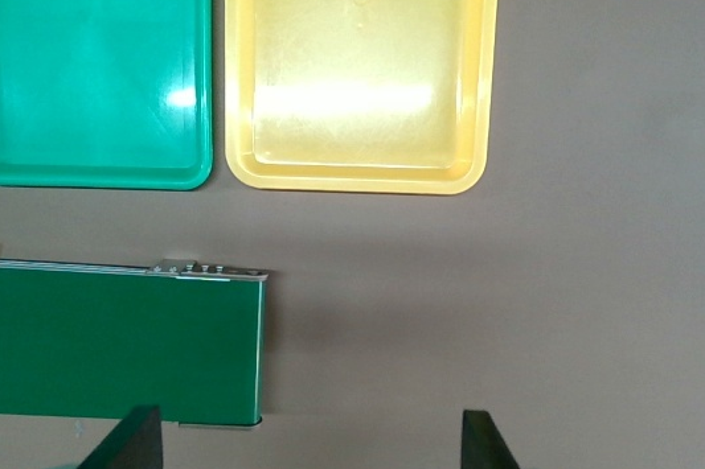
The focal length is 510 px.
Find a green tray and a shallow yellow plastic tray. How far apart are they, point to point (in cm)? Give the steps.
Green tray: pixel (80, 15), depth ~ 51.4 cm
Shallow yellow plastic tray: pixel (363, 16), depth ~ 52.1 cm
Difference across the image ~ 28.7 cm
Depth difference = 52.1 - 51.4 = 0.7 cm
Total distance = sqrt(difference across the image**2 + depth difference**2) = sqrt(28.7**2 + 0.7**2) = 28.7 cm
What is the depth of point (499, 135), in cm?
54.3
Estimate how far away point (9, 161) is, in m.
0.532
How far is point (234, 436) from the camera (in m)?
0.585
